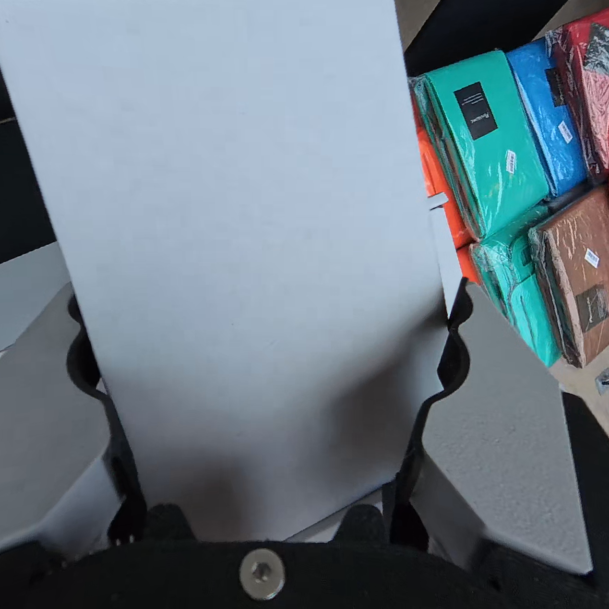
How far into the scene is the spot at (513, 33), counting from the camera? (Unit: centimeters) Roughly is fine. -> approximately 117 cm
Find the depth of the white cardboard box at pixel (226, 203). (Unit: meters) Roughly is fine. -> approximately 0.09 m
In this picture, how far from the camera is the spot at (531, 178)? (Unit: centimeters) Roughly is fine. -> approximately 93 cm
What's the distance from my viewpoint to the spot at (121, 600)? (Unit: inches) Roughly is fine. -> approximately 2 in
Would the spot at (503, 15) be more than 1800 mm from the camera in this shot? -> no
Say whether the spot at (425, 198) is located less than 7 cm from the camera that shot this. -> no
